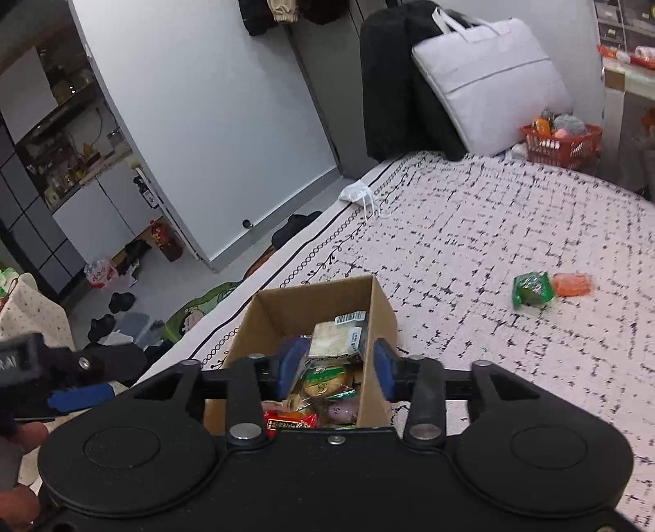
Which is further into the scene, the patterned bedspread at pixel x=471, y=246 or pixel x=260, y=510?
The patterned bedspread at pixel x=471, y=246.
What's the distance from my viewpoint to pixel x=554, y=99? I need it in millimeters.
Around 506 millimeters.
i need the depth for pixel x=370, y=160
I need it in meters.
Around 1.505 meters.
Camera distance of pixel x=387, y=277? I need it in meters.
Around 0.427 meters.
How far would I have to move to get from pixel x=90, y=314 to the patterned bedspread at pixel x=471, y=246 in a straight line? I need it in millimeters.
Around 2353 millimeters.
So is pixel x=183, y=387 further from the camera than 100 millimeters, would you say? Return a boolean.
False
